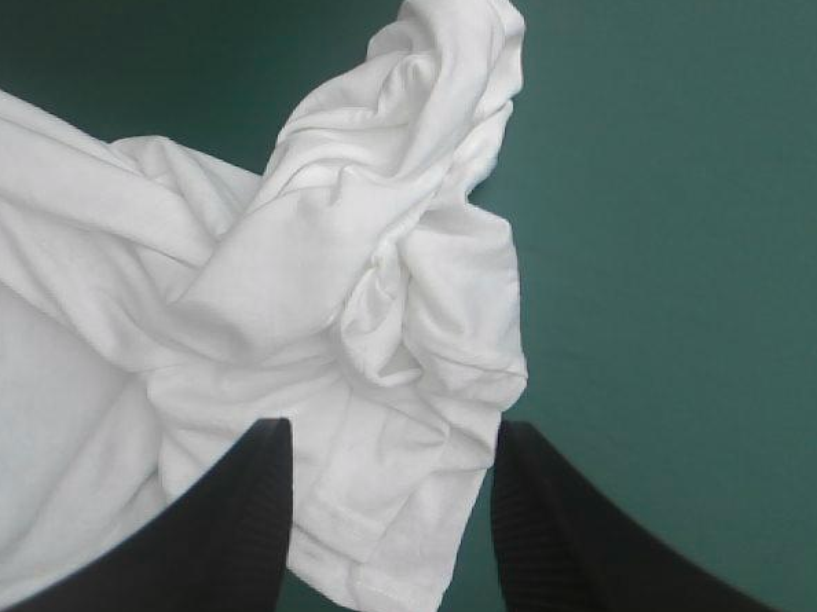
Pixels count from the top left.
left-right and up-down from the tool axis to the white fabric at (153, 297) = Left: 10.8 centimeters; down: 4.0 centimeters.
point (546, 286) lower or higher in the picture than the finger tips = Higher.
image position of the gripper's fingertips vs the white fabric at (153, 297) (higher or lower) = Lower.
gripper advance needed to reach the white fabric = 18.7 centimeters.
